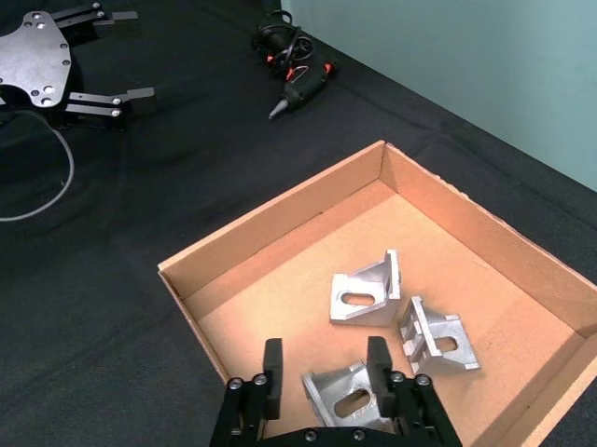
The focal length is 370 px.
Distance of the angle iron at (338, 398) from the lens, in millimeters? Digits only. 212
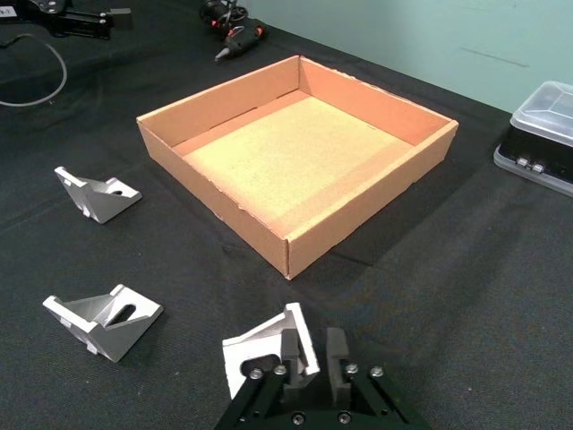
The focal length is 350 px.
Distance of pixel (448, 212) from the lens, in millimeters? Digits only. 283
